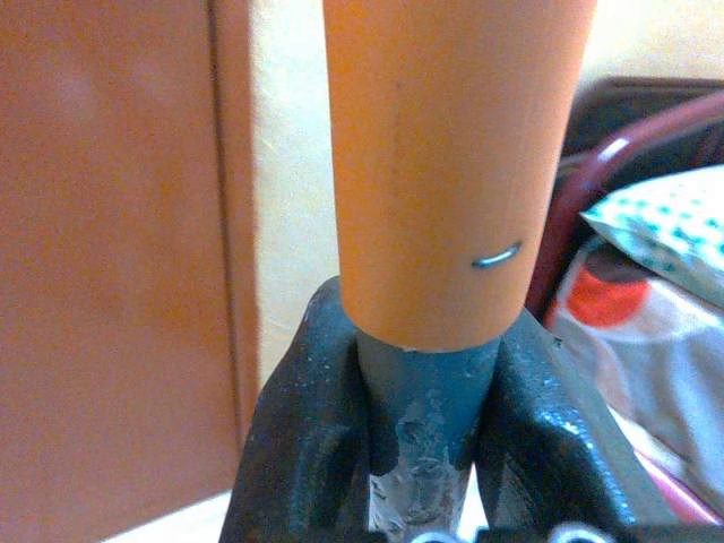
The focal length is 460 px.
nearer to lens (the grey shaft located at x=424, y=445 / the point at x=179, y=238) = the grey shaft located at x=424, y=445
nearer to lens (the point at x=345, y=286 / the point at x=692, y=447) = the point at x=345, y=286
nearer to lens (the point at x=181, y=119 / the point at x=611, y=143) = the point at x=181, y=119
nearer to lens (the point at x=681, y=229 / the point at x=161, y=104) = the point at x=161, y=104
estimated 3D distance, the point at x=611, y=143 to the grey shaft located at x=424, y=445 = 76 cm
